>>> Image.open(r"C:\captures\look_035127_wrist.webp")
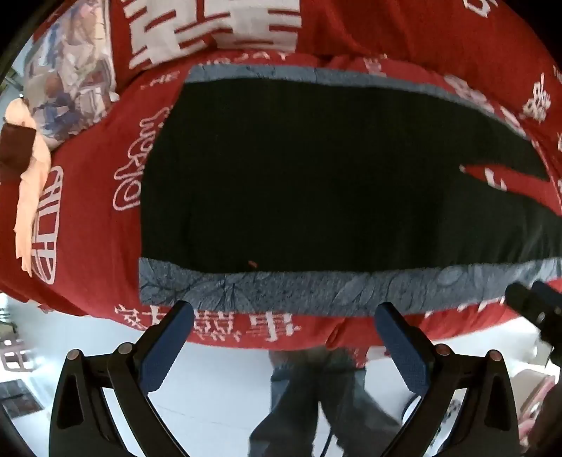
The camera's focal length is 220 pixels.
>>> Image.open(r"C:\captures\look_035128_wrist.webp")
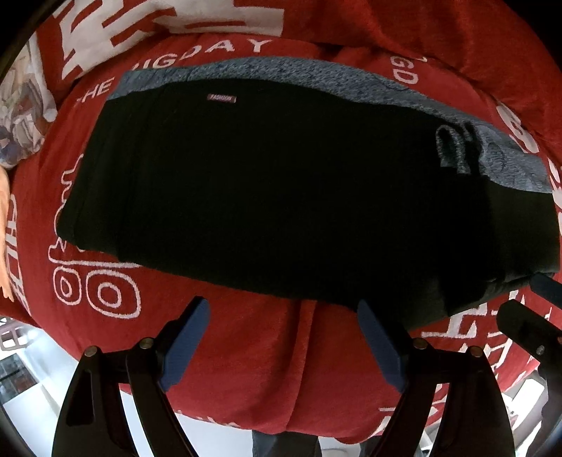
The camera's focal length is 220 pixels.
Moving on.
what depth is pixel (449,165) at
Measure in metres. 0.249 m
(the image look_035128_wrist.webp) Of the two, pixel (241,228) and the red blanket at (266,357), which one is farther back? the red blanket at (266,357)
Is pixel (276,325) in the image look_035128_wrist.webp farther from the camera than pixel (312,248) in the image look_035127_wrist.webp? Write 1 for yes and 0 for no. 1
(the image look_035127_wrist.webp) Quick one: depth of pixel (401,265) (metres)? 0.197 m
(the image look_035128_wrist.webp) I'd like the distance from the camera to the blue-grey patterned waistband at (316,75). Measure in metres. 0.254 m
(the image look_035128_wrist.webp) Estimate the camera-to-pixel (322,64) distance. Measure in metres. 0.248 m
